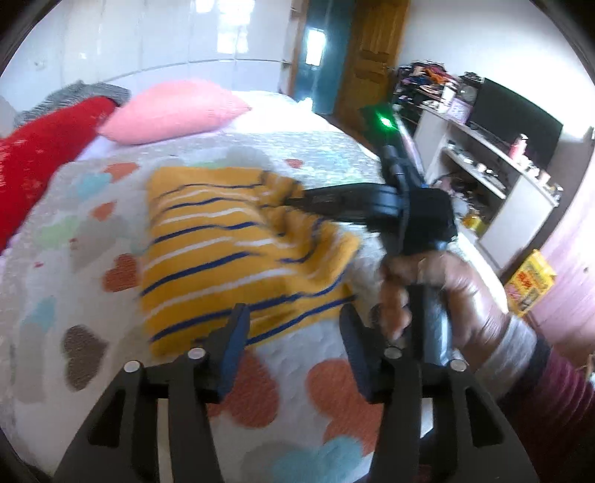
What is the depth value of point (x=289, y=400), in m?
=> 0.161 metres or so.
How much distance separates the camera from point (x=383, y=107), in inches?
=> Depth: 5.7 inches.
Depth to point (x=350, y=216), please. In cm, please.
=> 14.8 centimetres.
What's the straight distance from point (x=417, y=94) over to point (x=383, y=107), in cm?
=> That's roughly 222.2 centimetres.
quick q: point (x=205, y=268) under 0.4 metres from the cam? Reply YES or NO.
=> YES
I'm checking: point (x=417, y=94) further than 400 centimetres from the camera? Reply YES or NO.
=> NO
